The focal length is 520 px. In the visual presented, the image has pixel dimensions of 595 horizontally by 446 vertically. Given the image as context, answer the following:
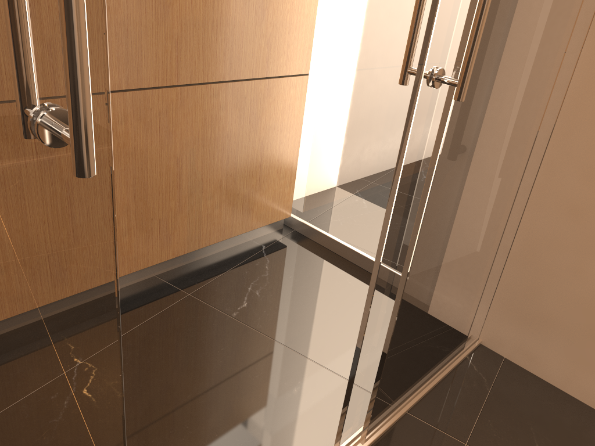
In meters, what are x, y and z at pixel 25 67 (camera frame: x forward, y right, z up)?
(0.55, -0.29, 0.17)

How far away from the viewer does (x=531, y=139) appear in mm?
1761

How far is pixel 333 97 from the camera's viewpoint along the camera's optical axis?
2.66m

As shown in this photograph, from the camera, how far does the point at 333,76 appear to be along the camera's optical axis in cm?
263

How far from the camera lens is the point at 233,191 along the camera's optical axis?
261 centimetres

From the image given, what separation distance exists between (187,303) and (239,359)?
0.43 metres

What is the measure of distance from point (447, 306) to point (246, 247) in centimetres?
134

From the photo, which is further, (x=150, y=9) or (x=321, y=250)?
(x=321, y=250)

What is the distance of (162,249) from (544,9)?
180 centimetres

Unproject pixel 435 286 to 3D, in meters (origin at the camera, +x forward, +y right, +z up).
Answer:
(1.65, 0.44, -0.20)

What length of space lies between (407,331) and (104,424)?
1.03m

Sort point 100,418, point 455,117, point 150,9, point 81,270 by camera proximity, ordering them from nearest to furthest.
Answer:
point 81,270
point 100,418
point 455,117
point 150,9

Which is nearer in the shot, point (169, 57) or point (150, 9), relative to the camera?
point (150, 9)

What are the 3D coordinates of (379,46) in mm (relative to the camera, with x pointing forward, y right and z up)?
(2401, 380, 822)

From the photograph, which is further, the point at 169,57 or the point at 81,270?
the point at 169,57

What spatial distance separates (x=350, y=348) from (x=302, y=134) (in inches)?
49.2

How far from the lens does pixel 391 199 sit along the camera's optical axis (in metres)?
1.28

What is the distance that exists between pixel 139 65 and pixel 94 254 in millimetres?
1452

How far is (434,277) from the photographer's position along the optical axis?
1.61 metres

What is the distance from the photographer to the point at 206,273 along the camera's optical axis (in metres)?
2.59

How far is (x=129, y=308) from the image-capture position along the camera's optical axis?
2.28 meters

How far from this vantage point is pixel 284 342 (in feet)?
7.22

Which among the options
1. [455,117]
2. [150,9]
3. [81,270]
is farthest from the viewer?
[150,9]
